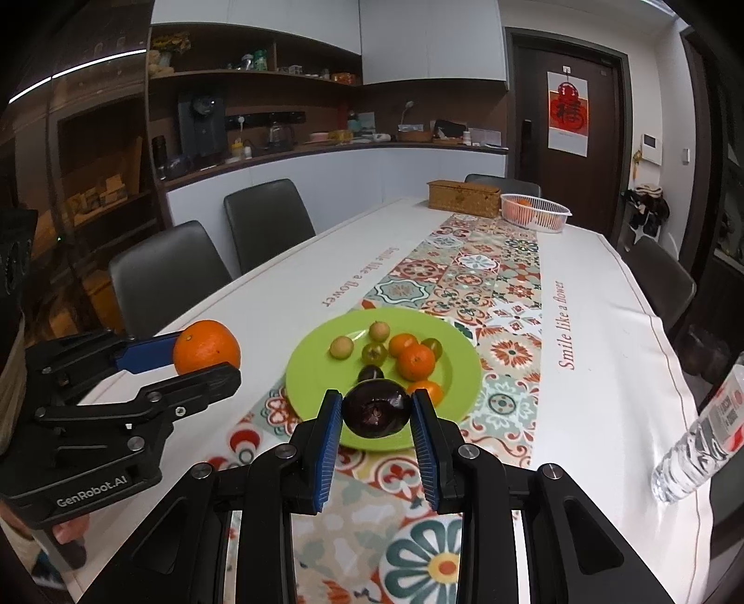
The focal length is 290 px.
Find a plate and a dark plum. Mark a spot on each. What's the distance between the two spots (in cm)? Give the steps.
Plate: pixel (314, 372), depth ≈ 32.1 cm
Dark plum: pixel (375, 410), depth ≈ 11.3 cm
Offset in the image plane ≈ 7.5 cm
Depth offset = 32.1 - 11.3 = 20.8 cm
Total distance = sqrt(offset in the image plane^2 + depth offset^2) = sqrt(7.5^2 + 20.8^2) = 22.1 cm
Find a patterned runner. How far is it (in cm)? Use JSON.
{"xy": [375, 544], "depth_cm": 17.3}
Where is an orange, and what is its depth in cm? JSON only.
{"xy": [208, 343], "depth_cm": 12.7}
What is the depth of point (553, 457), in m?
0.218
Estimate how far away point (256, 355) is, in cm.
36.5
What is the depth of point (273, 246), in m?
1.077
